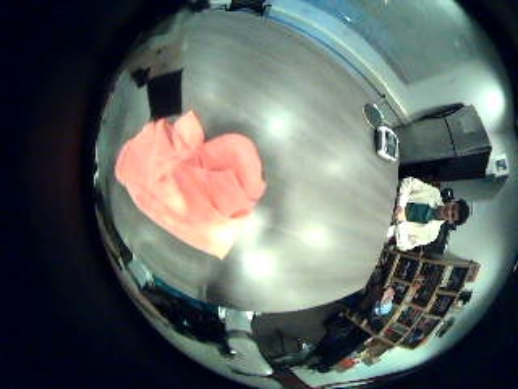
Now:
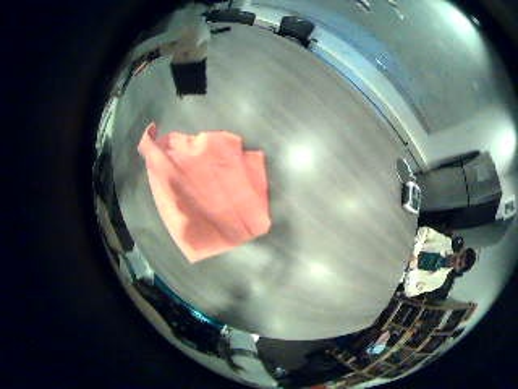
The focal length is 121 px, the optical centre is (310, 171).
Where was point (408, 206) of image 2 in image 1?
[384, 154]
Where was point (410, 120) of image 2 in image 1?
[384, 71]
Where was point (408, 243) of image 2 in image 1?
[391, 195]
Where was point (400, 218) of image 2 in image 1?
[378, 168]
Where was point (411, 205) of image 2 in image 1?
[388, 152]
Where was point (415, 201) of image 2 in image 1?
[391, 148]
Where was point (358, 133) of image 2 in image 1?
[310, 79]
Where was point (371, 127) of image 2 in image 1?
[329, 72]
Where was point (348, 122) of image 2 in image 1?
[297, 69]
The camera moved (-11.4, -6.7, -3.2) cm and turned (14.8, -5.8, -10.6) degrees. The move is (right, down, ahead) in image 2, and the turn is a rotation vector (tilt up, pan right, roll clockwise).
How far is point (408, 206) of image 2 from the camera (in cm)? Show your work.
Same point in image 1: (384, 154)
Lens distortion: too large to triangulate
Depth by eye ≈ 50.2 cm
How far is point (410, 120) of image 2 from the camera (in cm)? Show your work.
Same point in image 1: (384, 71)
Lens distortion: too large to triangulate
Depth by eye ≈ 130.8 cm
